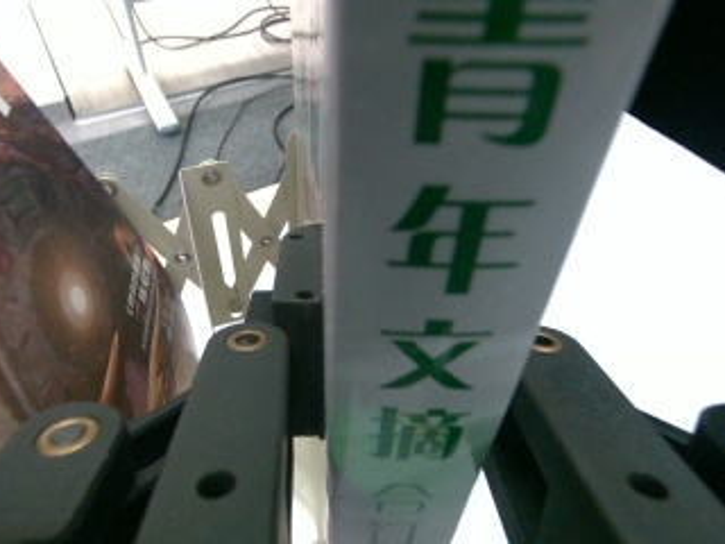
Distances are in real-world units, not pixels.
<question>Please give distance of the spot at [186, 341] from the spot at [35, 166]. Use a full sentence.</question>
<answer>The actual distance between the spot at [186, 341] and the spot at [35, 166] is close to 14.4 centimeters.</answer>
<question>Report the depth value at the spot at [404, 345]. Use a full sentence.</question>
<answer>Measured from the camera, the spot at [404, 345] is 5.3 centimeters away.</answer>
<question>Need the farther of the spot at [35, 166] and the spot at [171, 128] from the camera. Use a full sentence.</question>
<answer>Of the spot at [35, 166] and the spot at [171, 128], the one with the larger depth is the spot at [171, 128].</answer>
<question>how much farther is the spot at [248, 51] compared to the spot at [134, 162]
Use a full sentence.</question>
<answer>How much farther the spot at [248, 51] is than the spot at [134, 162] from the camera: 47.7 centimeters.</answer>
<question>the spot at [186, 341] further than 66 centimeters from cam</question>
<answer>No</answer>
